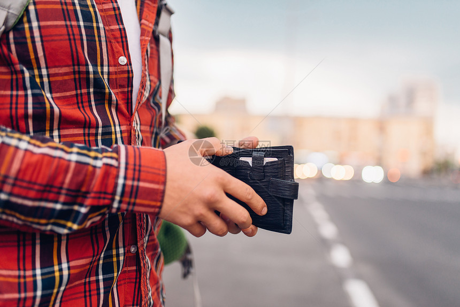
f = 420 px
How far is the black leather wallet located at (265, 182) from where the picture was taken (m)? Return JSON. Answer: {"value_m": 0.561}
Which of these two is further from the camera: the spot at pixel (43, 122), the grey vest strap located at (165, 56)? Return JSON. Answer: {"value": "grey vest strap located at (165, 56)"}
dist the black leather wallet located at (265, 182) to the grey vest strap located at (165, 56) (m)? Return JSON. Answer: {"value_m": 0.306}
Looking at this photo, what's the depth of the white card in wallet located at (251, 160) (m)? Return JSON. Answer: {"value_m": 0.570}
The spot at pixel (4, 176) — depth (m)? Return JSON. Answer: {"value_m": 0.452}
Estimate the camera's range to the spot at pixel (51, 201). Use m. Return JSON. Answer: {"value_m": 0.468}
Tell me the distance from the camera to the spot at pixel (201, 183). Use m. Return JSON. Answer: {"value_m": 0.509}
